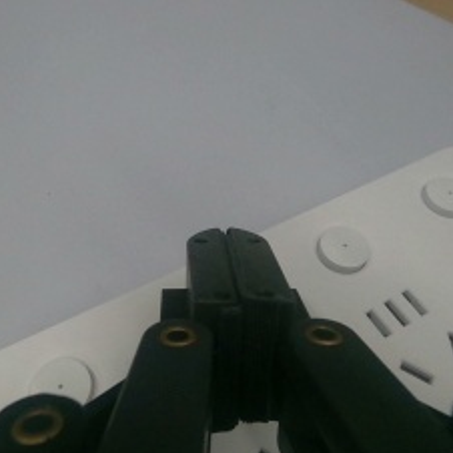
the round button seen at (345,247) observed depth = 0.126 m
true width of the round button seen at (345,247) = 0.015 m
